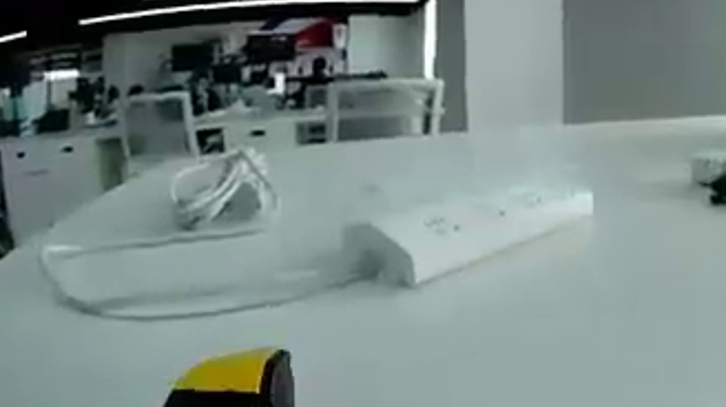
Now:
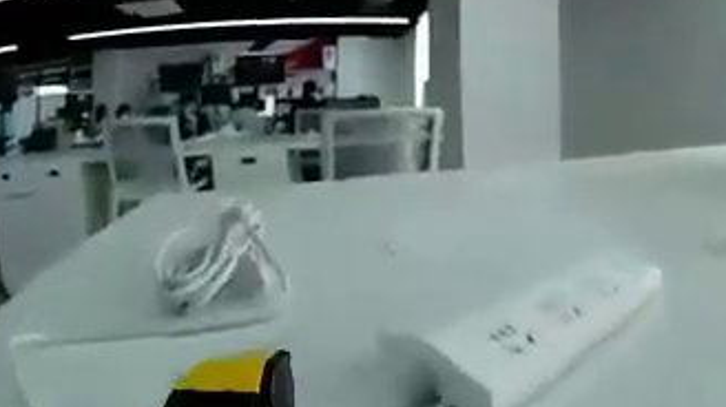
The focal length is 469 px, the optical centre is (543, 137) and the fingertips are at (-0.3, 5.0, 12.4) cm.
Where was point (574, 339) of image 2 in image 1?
[497, 234]
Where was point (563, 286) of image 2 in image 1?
[498, 197]
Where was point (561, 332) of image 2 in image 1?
[485, 227]
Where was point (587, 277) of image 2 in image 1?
[522, 193]
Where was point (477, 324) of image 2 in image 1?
[416, 215]
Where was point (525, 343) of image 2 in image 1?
[451, 230]
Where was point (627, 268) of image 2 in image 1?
[559, 189]
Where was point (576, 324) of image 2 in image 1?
[501, 222]
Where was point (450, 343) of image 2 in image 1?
[392, 226]
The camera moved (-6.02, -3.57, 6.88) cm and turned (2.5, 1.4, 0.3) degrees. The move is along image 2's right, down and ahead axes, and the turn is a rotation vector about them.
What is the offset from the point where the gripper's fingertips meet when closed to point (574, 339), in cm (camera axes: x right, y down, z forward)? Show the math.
In image 1: (497, 234)
Lens distortion: small
Corrected for the turn = (497, 234) rotated by (-2.5, -1.4, -0.3) degrees = (485, 256)
Disparity in x = 485 - 574 = -89 px
Pixels from centre = 485 - 543 = -58 px
Depth = (focal length * move right - pixels from centre * move ahead) / disparity = (469 * (-6.02) - (-58) * 6.88) / (-89) = (-2823.38 - (-399.04)) / (-89) = -2424.34 / (-89) = 27.2 cm
Right of the camera ≈ 1.9 cm
Down from the camera ≈ 12.6 cm
From the fingertips = (right, down, depth) - fingertips = (1.9, 12.6, 27.2) - (-0.3, 5.0, 12.4) = (2.2, 7.6, 14.8) cm
Between the fingers? no
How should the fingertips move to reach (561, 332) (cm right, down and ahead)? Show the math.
In image 1: (485, 227)
Lens distortion: small
Corrected for the turn = (485, 227) rotated by (-2.5, -1.4, -0.3) degrees = (473, 249)
Disparity in x = 473 - 561 = -88 px
Pixels from centre = 473 - 543 = -70 px
Depth = (focal length * move right - pixels from centre * move ahead) / disparity = (469 * (-6.02) - (-70) * 6.88) / (-88) = (-2823.38 - (-481.6)) / (-88) = -2341.78 / (-88) = 26.6 cm
Right of the camera ≈ 1.0 cm
Down from the camera ≈ 11.8 cm
From the fingertips = (right, down, depth) - fingertips = (1.0, 11.8, 26.6) - (-0.3, 5.0, 12.4) = (1.3, 6.8, 14.2) cm
Between the fingers? no
